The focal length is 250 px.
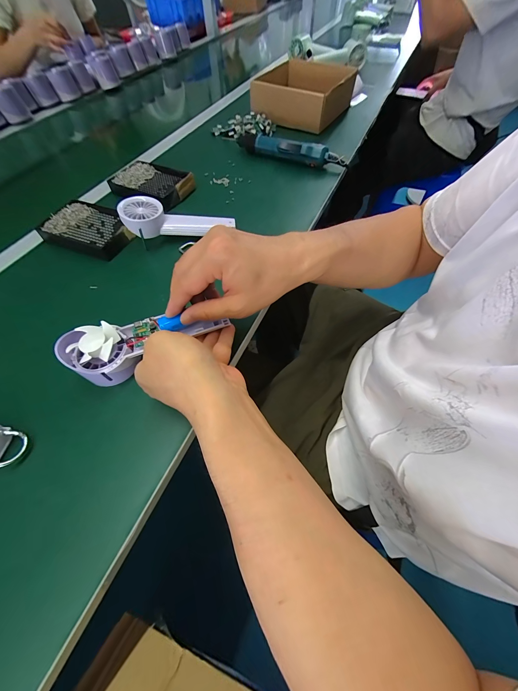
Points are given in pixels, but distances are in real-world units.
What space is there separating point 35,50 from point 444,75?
1.546 meters

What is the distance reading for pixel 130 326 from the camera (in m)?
0.293

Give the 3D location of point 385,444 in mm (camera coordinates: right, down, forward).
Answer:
(129, 101, 259)

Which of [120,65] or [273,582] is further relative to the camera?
[120,65]

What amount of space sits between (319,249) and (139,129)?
1.156 m

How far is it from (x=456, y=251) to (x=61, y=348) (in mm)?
433

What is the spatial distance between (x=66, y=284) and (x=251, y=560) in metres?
0.407

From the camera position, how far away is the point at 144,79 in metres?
0.909

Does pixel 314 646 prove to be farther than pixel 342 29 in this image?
No

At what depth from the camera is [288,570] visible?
5.82 inches

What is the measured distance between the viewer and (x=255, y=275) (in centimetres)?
22.5

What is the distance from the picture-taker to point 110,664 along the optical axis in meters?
0.246

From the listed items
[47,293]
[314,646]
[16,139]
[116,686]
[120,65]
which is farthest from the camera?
[120,65]

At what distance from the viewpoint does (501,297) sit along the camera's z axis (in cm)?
20.8

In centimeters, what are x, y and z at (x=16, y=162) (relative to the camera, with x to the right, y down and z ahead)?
(-67.5, -50.9, 70.6)

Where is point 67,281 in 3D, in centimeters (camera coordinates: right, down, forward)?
(-27.7, -9.2, 36.5)

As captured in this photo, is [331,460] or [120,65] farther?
[120,65]

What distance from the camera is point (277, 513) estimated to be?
0.157 m

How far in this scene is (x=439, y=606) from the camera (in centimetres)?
41.1

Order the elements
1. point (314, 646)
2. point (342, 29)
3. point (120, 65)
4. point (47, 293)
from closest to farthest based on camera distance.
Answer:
point (314, 646), point (47, 293), point (120, 65), point (342, 29)

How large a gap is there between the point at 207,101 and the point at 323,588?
211.1cm

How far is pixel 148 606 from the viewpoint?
0.949 ft

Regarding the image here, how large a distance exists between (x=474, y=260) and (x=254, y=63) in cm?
245.8
